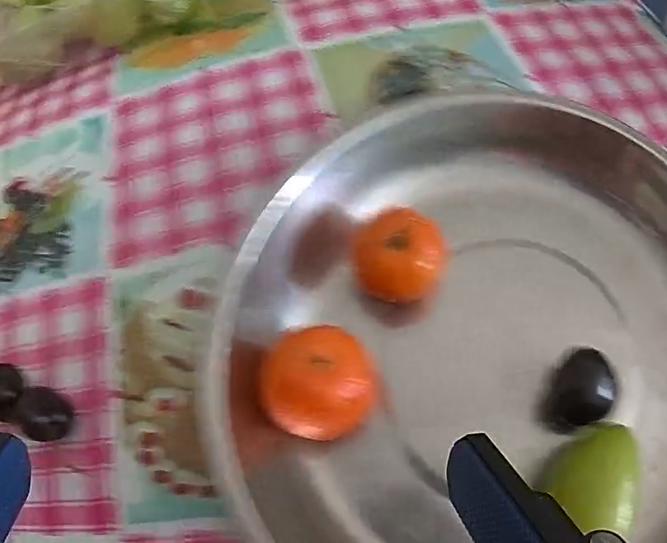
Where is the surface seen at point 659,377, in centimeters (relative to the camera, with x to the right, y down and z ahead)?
(14.2, 4.2, 18.1)

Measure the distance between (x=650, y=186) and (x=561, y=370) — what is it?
0.101m

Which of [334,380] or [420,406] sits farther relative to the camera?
[420,406]

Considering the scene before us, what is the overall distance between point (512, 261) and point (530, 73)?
12.6 centimetres

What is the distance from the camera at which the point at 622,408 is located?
0.179m

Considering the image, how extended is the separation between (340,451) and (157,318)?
102mm

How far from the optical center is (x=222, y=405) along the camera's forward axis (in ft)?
0.541

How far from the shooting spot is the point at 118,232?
0.243 m

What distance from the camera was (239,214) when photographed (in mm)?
239

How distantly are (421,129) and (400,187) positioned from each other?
2.8 cm

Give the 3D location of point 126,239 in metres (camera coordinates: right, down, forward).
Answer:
(-0.104, -0.017, 0.240)

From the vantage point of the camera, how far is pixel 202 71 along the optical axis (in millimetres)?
290

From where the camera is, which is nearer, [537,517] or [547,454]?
[537,517]

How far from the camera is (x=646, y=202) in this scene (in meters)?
0.203

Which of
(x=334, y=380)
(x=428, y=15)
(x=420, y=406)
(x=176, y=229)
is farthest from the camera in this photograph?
(x=428, y=15)

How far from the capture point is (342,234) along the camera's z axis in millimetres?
219

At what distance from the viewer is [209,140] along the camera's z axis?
0.864 feet

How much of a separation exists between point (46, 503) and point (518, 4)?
39.7 centimetres

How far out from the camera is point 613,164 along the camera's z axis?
208mm

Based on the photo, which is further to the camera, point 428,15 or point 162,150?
point 428,15

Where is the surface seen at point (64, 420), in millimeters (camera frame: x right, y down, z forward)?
(-112, 63, 185)

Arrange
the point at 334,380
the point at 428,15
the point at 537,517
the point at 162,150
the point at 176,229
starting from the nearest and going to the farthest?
the point at 537,517 → the point at 334,380 → the point at 176,229 → the point at 162,150 → the point at 428,15

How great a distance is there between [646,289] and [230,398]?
7.31 inches
